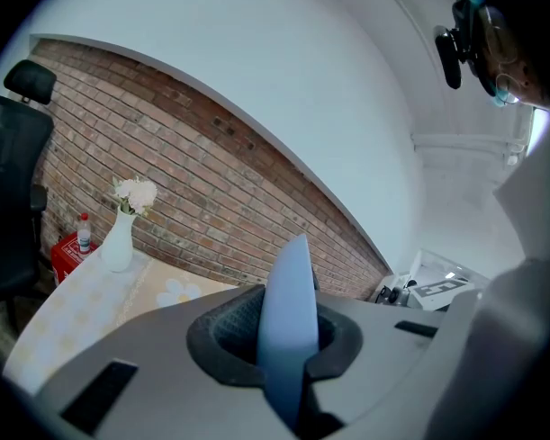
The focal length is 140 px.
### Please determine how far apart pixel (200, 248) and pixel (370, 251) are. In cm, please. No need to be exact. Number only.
184

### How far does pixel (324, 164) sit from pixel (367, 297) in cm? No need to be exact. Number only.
276

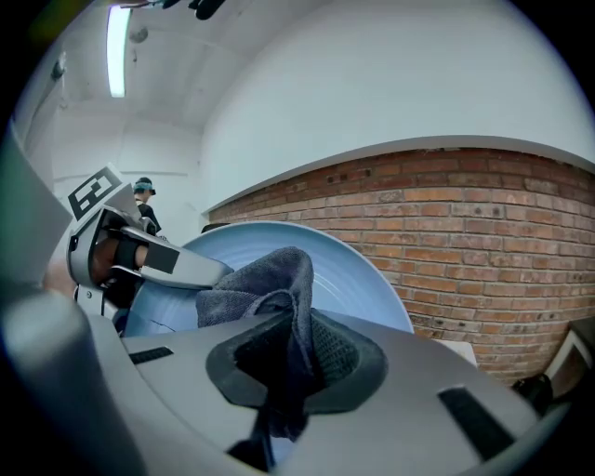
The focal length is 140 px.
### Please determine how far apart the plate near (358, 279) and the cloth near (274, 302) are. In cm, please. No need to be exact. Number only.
8

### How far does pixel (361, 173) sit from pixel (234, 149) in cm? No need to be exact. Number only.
121

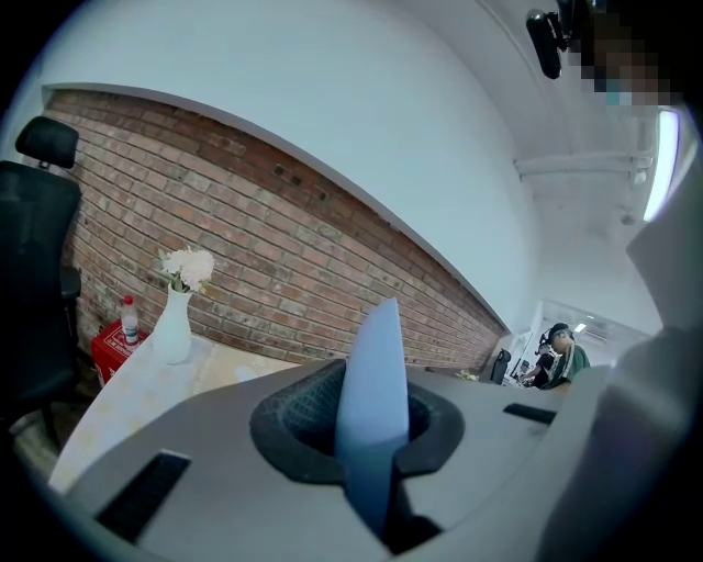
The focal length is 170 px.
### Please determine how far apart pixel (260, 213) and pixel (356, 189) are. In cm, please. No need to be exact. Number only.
37

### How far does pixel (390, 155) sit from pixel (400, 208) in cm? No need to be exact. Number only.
22

